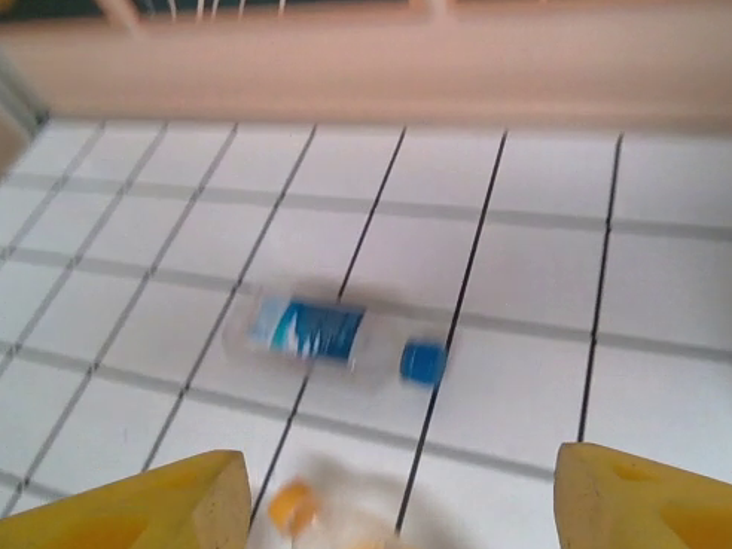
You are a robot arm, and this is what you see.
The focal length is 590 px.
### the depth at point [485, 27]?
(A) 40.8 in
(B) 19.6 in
(B)

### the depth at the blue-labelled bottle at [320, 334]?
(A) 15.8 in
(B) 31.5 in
(A)

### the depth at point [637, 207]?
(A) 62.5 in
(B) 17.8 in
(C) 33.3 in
(B)

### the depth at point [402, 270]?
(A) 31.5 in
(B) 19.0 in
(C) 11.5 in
(B)

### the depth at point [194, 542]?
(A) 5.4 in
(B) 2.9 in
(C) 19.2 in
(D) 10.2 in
(B)

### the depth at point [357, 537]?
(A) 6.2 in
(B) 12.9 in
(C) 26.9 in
(B)

